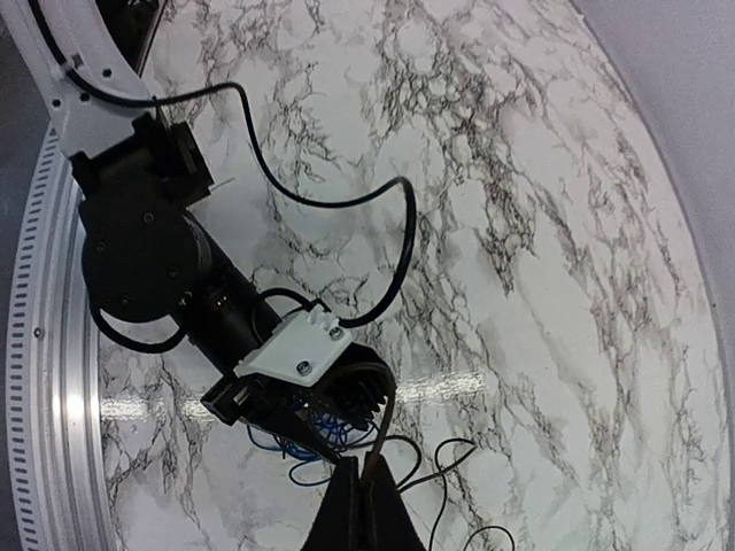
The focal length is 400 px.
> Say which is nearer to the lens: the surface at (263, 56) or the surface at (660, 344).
the surface at (660, 344)
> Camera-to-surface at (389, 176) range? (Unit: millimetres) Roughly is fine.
383 mm
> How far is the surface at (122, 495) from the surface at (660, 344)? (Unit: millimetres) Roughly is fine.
567 mm
